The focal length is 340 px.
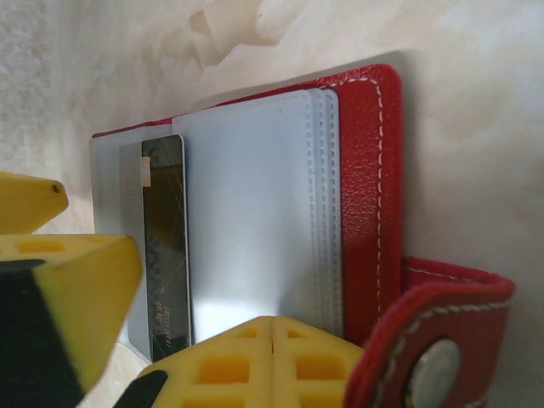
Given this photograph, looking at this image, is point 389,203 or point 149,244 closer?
point 389,203

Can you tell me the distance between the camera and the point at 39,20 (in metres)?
0.24

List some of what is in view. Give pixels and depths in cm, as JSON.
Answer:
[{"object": "grey pages", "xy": [255, 212], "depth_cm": 9.2}]

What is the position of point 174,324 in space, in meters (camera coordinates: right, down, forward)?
(-0.035, 0.042, 0.119)

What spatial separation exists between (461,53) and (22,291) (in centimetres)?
9.6

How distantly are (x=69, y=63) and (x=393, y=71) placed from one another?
212mm

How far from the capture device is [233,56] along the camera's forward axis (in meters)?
0.11

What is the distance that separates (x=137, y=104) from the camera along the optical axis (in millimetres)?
150

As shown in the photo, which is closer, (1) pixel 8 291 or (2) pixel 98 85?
(1) pixel 8 291

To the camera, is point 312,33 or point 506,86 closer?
point 506,86

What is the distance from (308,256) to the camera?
0.272 ft

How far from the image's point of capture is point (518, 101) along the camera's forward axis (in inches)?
2.29

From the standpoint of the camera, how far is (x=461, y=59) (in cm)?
6.4

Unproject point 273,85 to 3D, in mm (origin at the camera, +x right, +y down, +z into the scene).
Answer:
(0, -35, 96)

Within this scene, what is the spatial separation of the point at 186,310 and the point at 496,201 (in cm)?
9.6

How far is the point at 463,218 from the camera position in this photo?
0.07m

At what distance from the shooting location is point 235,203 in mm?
96

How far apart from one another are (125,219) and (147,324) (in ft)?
0.14
